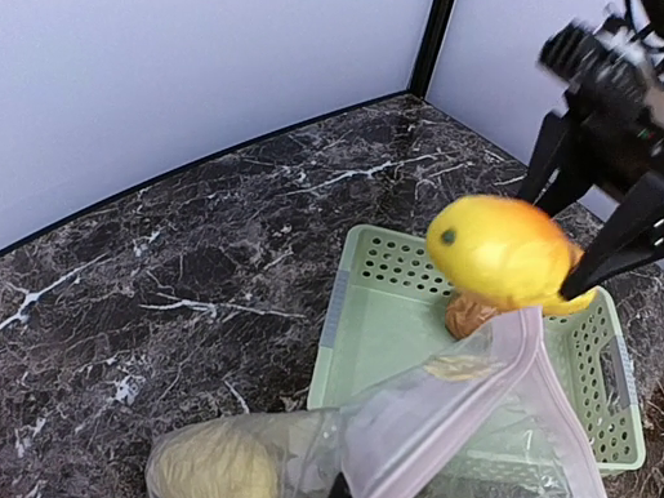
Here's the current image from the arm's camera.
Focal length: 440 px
delta depth point 4,490 vs point 490,232? No need to be exact. About 75 mm.
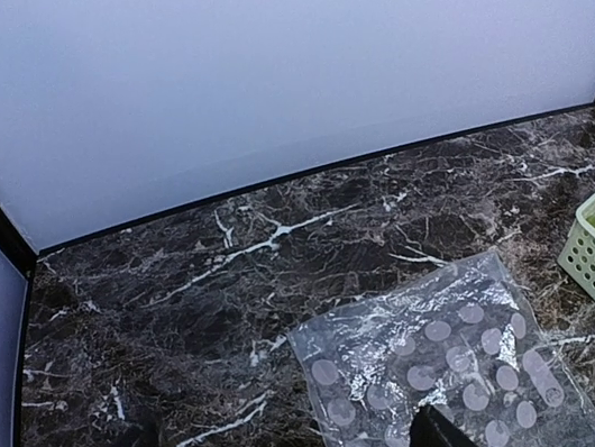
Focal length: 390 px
delta depth point 519,111 vs point 51,62? No need to be exact. About 268 mm.
